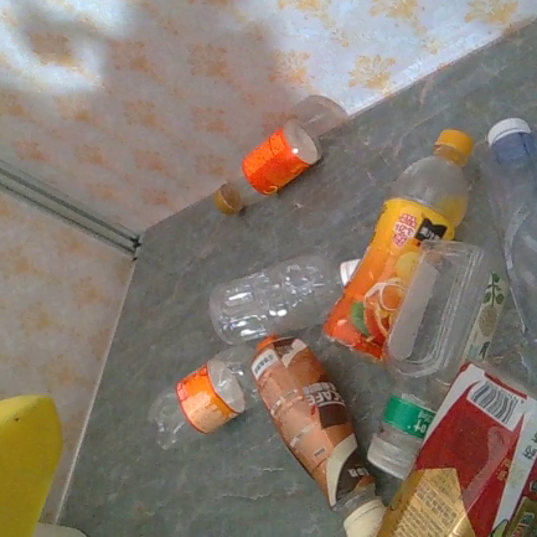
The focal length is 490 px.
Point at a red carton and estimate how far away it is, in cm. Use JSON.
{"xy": [476, 481], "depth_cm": 25.6}
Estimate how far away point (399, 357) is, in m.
0.34
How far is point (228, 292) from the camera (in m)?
0.47
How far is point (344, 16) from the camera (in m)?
0.50
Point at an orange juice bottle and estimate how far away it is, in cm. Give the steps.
Location: (424, 207)
Edges: (356, 349), (461, 132)
Size in the image = sqrt((461 - 356)**2 + (349 - 132)**2) = 241 px
Real size ~ 20.1 cm
Distance = focal length * real size / size in the image = 490 * 20.1 / 241 = 40.9 cm
